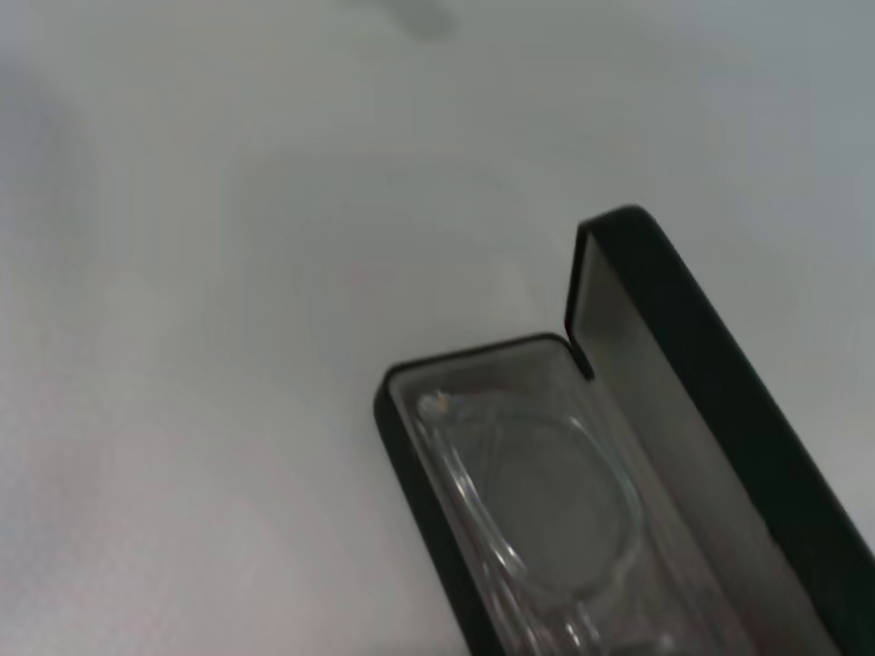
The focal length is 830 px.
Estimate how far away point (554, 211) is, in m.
0.281
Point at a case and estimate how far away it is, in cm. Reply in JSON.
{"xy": [615, 492], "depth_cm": 21.3}
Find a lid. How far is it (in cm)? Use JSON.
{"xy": [645, 331], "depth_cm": 17.8}
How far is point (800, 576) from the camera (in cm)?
15.8
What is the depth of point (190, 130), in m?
0.245
